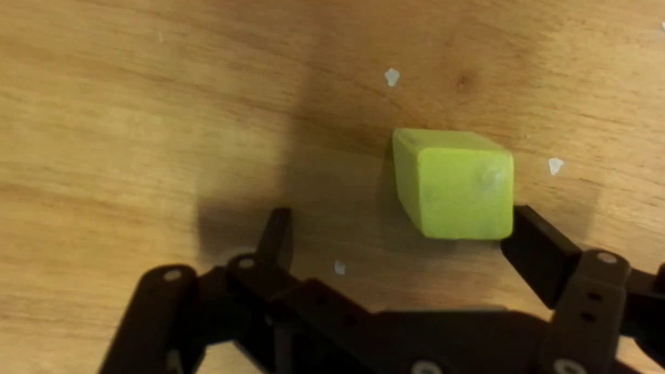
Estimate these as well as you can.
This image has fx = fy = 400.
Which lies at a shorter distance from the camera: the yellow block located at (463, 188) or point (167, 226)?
the yellow block located at (463, 188)

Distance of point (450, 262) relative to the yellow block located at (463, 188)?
6.1 centimeters

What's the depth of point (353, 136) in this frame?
15.2 centimeters

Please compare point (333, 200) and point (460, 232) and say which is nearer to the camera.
point (460, 232)

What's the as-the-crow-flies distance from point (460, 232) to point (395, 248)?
4.8 centimeters

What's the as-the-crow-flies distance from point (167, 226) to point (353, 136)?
8.4 centimeters

